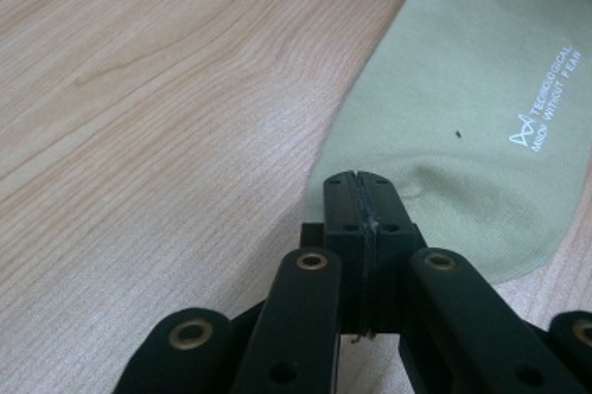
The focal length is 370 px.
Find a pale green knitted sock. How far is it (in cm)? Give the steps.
Location: (468, 117)
Edge pixels: (375, 53), (590, 150)
Size in the image = √((590 − 375)² + (150 − 53)²) = 236 px
Physical size ≈ 8.4 cm
Depth = focal length × physical size / size in the image = 370 × 8.4 / 236 = 13.2 cm
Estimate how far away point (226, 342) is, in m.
0.06
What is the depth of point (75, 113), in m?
0.12
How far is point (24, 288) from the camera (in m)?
0.10
